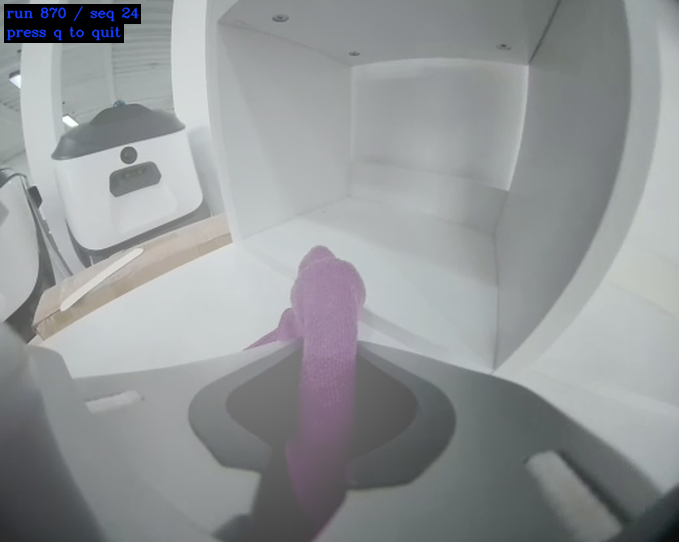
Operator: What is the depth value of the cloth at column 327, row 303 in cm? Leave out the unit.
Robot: 9.0
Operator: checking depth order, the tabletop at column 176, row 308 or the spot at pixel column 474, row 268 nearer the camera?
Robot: tabletop at column 176, row 308
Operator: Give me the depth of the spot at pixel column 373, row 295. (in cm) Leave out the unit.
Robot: 15.4
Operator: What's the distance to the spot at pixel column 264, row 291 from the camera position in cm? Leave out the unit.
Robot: 16.7
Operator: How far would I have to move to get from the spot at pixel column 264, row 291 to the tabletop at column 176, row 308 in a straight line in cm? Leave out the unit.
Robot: 8.2
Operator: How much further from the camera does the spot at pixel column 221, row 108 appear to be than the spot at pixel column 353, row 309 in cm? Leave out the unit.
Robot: 2.9
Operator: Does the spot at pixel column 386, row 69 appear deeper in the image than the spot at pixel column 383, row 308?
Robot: Yes
